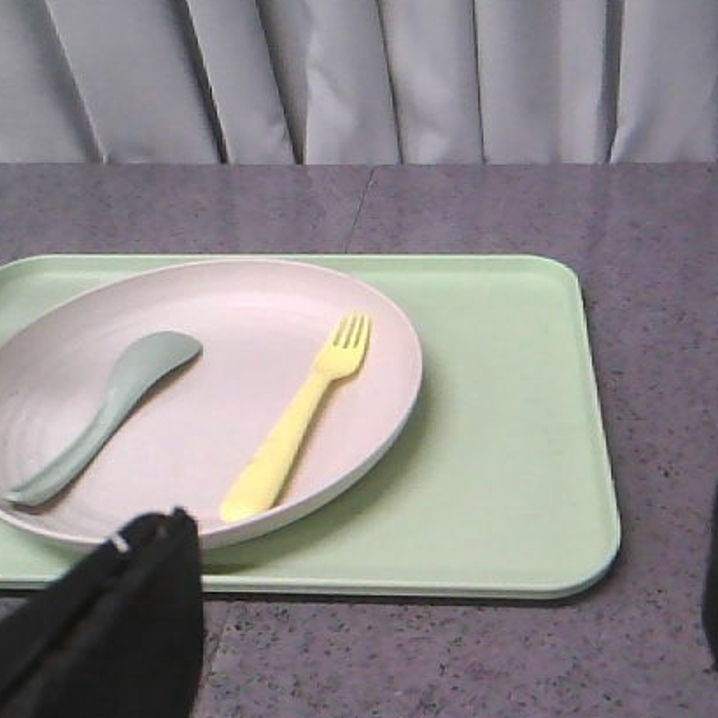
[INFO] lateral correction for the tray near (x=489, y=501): right
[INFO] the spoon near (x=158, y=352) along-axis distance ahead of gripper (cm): 33.5
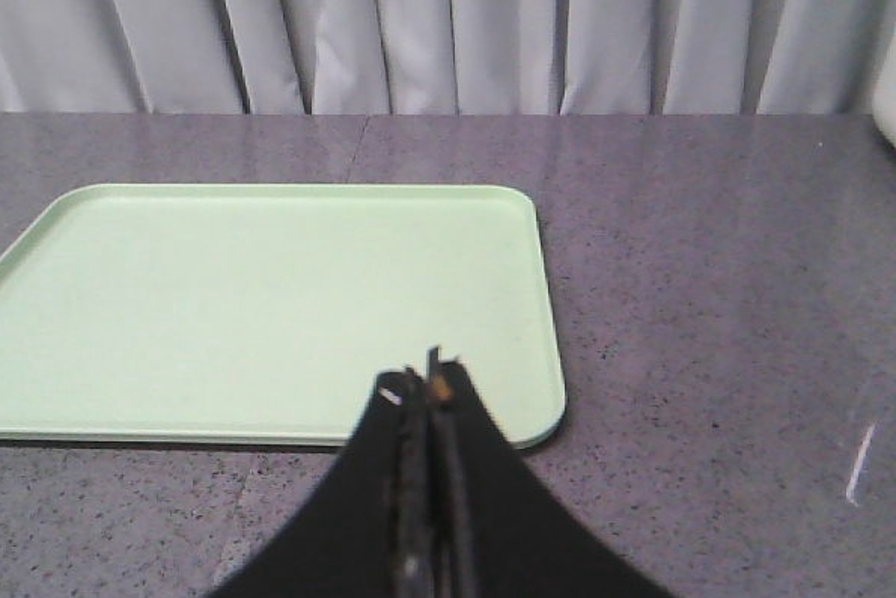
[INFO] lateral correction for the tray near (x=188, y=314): left
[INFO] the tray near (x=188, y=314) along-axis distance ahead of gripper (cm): 32.4
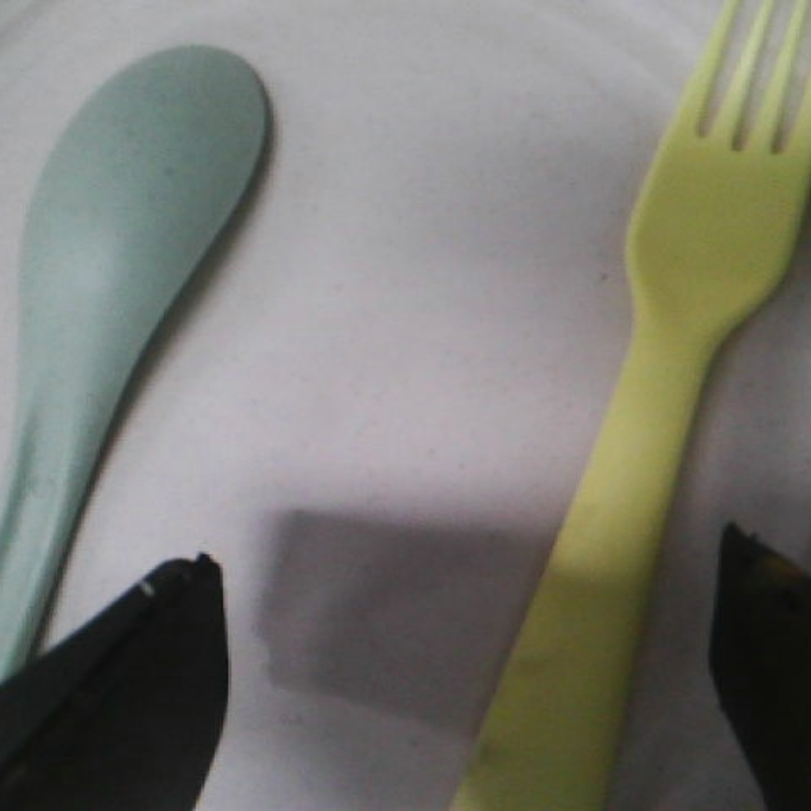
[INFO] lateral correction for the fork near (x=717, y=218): right
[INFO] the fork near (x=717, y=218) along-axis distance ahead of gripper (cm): 3.7
